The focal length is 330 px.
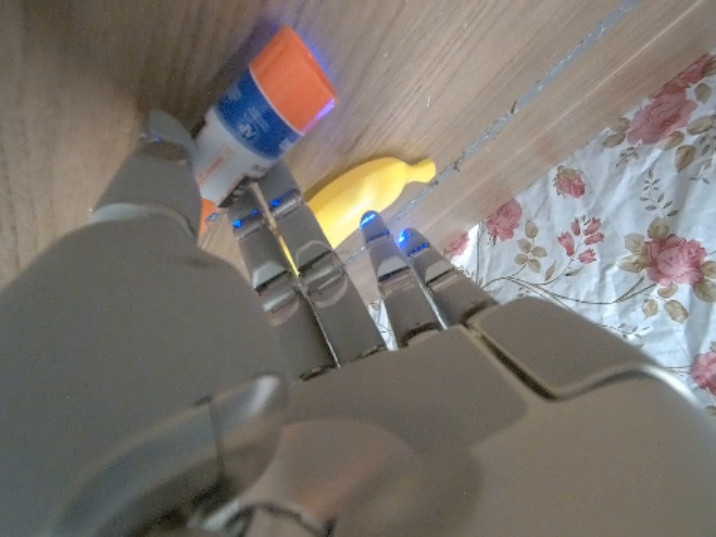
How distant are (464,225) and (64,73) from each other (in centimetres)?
49.0

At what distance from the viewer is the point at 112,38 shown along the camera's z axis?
0.333 ft

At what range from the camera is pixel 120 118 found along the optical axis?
0.123 m

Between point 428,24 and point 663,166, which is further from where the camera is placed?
point 663,166

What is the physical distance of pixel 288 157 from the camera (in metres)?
0.185

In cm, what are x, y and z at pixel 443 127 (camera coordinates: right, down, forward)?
(6.1, -9.1, 23.7)

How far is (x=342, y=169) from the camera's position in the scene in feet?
0.721

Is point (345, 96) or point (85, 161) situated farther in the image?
point (345, 96)

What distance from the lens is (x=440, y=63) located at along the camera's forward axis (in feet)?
0.591

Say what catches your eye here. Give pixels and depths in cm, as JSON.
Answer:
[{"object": "banana", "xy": [364, 187], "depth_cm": 21.4}]

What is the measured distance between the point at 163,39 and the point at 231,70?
0.081ft

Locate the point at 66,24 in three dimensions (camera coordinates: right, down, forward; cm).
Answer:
(-8.0, -6.2, 9.4)

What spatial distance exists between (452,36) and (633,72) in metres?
0.269

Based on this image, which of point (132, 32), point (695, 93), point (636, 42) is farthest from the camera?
point (695, 93)

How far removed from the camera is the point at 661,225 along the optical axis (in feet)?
1.291

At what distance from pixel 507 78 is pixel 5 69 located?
0.800ft

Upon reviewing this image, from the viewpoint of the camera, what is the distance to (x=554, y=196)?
0.477 meters

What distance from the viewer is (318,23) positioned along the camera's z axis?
12.9cm
